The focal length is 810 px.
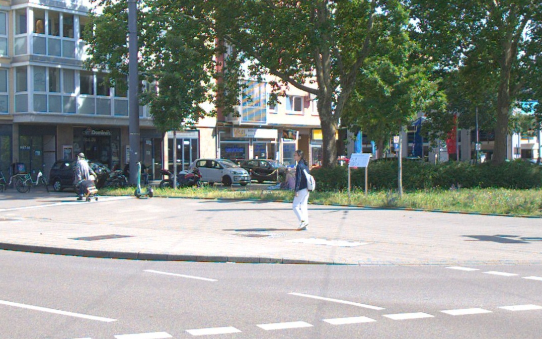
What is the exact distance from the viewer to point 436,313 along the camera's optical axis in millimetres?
8060

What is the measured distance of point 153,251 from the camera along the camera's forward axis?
1302cm

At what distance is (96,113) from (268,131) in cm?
1664

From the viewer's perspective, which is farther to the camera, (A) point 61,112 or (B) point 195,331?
(A) point 61,112

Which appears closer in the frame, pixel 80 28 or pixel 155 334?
pixel 155 334

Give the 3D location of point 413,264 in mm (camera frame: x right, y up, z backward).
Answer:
(2120, -1346, -12198)

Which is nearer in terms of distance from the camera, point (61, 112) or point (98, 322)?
point (98, 322)

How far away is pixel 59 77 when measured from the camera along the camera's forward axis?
40.8 metres

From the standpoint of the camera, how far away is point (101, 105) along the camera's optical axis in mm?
42989

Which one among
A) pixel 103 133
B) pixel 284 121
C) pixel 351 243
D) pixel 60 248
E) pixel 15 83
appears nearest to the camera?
pixel 60 248

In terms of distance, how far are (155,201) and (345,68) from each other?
65.0 feet

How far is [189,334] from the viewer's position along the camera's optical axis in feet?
22.8

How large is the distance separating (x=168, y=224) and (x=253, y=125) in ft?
122

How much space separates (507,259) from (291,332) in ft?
22.6

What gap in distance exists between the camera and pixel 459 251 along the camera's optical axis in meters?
14.0

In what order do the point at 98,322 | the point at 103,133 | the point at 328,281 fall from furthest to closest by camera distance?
the point at 103,133 > the point at 328,281 > the point at 98,322

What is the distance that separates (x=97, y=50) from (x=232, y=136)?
19670 mm

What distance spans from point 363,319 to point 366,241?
7.69 m

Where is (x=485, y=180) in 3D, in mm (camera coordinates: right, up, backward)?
(9416, -456, -36154)

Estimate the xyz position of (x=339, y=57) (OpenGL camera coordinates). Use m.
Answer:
(3.33, 5.16, -39.32)

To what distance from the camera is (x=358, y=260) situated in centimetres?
1265

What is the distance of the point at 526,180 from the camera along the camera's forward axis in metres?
36.2

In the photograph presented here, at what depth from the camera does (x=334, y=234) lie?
53.2 ft
